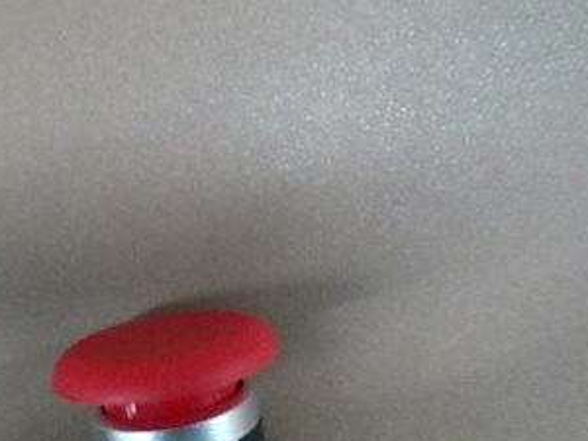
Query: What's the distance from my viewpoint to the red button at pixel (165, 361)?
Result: Approximately 0.126 metres.
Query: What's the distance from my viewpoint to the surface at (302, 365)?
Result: Approximately 0.152 metres.
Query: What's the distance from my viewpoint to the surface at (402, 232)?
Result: Approximately 0.152 metres.
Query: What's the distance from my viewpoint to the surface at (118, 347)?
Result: Approximately 0.133 metres.
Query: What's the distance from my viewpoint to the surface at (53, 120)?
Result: Approximately 0.147 metres.
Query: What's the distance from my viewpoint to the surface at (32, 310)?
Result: Approximately 0.148 metres.
